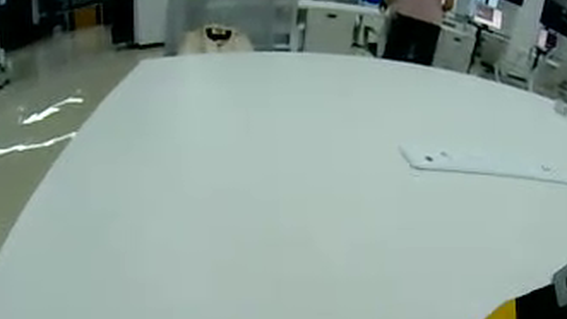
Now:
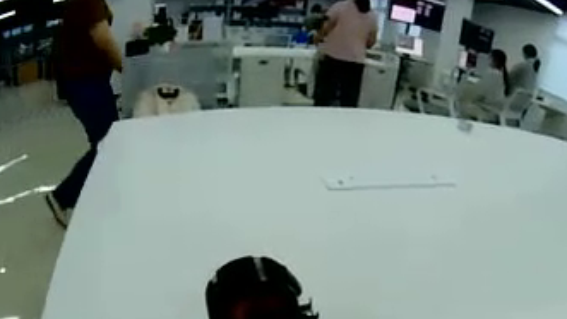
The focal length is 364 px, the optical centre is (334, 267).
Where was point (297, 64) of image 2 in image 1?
[367, 21]
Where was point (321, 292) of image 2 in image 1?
out of view
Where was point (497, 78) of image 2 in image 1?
out of view
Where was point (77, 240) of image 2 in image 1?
[33, 223]
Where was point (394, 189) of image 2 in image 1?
[498, 181]
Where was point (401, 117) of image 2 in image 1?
[491, 86]
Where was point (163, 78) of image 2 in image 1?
[216, 21]
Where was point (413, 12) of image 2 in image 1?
out of view
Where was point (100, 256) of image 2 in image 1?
[50, 253]
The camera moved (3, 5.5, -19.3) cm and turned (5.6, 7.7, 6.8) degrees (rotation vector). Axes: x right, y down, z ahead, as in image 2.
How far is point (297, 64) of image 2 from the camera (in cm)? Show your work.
Same point in image 1: (367, 21)
Lens distortion: too large to triangulate
Depth ≈ 314.3 cm
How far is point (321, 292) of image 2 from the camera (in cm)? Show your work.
Same point in image 1: out of view, so can't triangulate
Depth ≈ 41.5 cm
